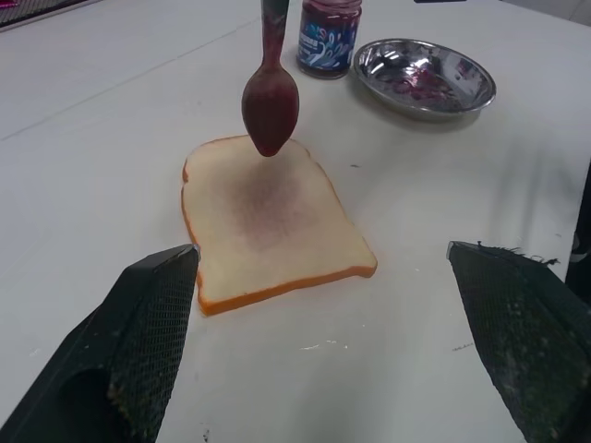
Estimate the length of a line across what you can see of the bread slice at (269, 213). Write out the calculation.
Physical size ≈ 10.1 cm
Edge pixels: (189, 233), (337, 197)
Size in the image = sqrt((337 - 189)^2 + (233 - 197)^2) = 152 px
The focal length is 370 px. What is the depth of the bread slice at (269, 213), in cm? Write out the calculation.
Distance = focal length * physical size / size in the image = 370 * 10.1 / 152 = 24.6 cm
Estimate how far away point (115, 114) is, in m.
0.32
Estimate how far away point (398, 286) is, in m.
0.23
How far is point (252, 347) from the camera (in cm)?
19.7
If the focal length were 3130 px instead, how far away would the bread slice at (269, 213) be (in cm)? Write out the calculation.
Distance = focal length * physical size / size in the image = 3130 * 10.1 / 152 = 208.0 cm
